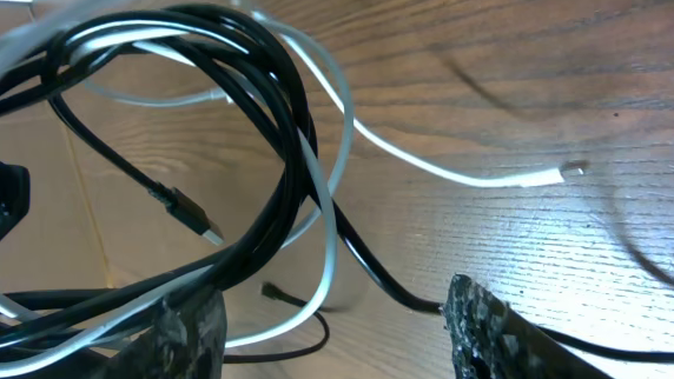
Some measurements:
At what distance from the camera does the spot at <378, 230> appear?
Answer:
10.7 inches.
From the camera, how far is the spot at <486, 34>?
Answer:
7.5 inches.
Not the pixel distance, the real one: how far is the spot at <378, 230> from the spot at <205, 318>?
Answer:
7.8 inches.
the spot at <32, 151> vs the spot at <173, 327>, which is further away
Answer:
The spot at <32, 151>.
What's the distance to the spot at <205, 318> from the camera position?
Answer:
3.3 inches.
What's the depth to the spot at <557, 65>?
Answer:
6.8 inches.
